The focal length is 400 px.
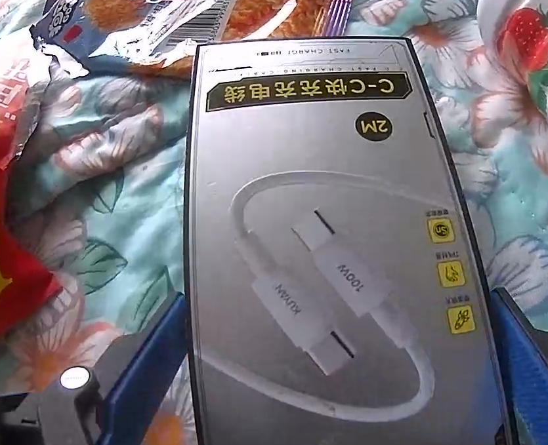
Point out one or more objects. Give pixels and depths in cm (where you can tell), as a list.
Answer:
- grey cable box (337, 297)
- floral quilt (126, 179): 16.3 cm

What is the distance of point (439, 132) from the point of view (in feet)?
0.38

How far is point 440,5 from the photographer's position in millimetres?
165

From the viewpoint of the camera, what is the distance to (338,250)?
104 mm

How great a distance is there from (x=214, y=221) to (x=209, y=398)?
0.05 m

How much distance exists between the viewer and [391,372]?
91 mm

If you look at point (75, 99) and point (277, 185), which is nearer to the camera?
point (277, 185)

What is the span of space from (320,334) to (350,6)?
5.97 inches

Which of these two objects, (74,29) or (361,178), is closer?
(361,178)

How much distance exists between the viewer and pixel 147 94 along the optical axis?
17.2 centimetres

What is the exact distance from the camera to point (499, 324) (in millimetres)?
92

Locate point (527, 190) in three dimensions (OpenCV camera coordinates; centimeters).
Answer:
(9.2, -1.1, 12.6)

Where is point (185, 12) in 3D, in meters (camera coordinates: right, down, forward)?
(-0.049, -0.105, 0.183)

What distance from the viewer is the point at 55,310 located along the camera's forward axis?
0.473 ft

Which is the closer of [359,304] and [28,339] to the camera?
[359,304]

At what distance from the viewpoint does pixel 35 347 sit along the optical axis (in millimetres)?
139

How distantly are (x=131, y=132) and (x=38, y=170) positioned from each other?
0.05 meters
